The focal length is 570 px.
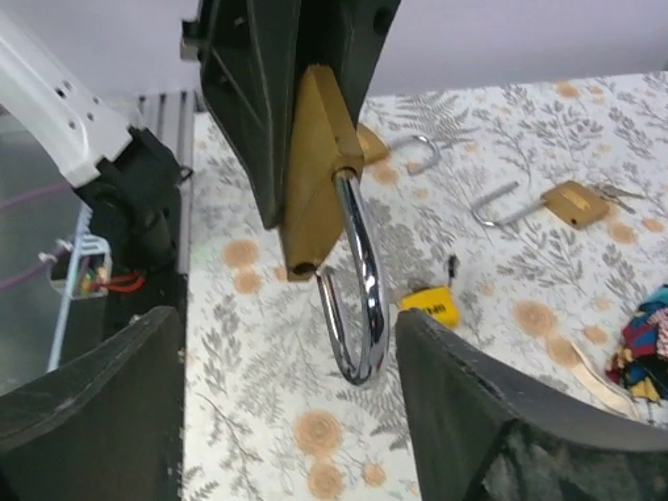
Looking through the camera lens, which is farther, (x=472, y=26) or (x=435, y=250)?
(x=472, y=26)

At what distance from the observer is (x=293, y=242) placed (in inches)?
7.99

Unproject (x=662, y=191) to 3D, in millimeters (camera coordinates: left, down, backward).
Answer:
(-373, -68, -675)

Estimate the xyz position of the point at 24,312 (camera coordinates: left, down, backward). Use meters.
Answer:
(0.315, 0.063, -0.555)

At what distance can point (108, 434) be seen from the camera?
3.33 inches

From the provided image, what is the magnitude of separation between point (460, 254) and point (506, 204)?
0.313 ft

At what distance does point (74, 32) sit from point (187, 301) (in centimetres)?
41.3

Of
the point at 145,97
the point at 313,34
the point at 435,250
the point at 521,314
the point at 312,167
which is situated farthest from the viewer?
the point at 145,97

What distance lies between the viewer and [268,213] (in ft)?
0.702

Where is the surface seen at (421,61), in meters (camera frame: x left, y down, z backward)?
(-0.123, -0.271, -0.822)

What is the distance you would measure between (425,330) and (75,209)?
0.621m

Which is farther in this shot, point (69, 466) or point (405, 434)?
point (405, 434)

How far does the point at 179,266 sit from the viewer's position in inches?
23.47

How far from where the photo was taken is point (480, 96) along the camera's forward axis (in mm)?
794

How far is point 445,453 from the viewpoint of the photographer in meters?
0.098

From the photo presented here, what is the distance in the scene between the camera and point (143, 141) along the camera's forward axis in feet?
1.641

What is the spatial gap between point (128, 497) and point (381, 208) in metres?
0.572

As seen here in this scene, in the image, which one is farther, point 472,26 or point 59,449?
point 472,26

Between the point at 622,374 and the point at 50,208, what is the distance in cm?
62.1

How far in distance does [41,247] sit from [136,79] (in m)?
0.296

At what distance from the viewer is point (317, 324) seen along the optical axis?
0.553 m

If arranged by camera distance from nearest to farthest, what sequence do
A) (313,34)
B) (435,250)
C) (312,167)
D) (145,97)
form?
(312,167) → (313,34) → (435,250) → (145,97)

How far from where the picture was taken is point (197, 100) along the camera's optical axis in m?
0.797
